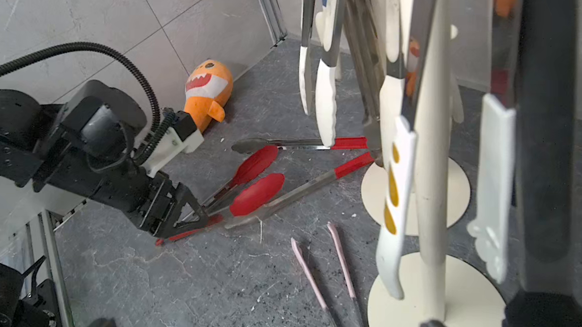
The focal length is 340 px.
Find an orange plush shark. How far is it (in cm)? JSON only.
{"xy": [210, 81], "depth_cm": 72.7}
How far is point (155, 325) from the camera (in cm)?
47.9
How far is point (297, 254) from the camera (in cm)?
45.5
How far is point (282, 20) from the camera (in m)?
0.907
